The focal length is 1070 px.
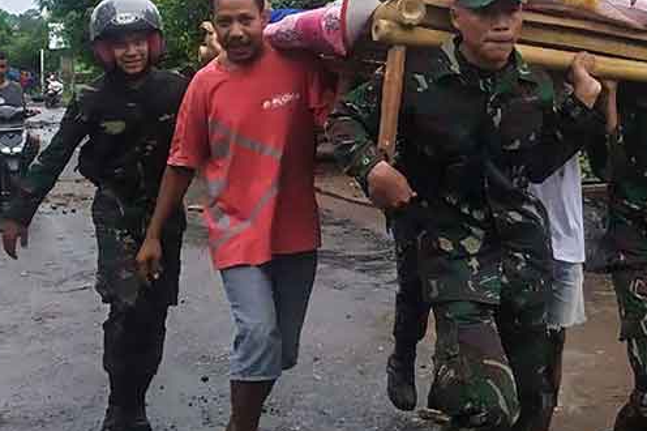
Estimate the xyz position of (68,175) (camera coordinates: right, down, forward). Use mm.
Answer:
(-3828, -602, 16156)

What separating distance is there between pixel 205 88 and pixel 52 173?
0.91 metres

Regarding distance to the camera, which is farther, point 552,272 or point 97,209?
point 97,209

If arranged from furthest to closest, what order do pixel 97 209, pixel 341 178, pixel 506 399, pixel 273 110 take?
pixel 341 178 > pixel 97 209 > pixel 273 110 > pixel 506 399

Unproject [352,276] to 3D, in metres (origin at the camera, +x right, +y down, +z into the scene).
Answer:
(0.22, 0.45, 7.93)

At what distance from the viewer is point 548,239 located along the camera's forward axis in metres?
3.29

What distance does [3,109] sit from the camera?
1127 cm

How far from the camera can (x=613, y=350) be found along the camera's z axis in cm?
582

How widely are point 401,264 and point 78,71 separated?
3293 cm

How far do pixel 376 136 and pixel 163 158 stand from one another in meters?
1.43

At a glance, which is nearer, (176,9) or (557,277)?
(557,277)

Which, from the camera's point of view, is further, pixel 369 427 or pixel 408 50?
pixel 369 427

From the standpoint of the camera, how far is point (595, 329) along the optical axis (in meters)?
6.28

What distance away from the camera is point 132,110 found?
4216 millimetres

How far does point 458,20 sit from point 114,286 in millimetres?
1901

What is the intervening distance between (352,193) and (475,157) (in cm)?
970

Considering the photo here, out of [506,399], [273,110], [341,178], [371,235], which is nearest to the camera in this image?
[506,399]

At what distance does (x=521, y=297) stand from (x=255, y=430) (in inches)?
45.2

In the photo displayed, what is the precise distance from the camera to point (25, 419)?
479 cm

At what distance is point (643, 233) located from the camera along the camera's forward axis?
3391mm

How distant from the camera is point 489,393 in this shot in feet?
9.61

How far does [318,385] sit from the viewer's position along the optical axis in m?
5.22

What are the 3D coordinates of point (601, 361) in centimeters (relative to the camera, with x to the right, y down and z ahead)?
(147, 77, 561)
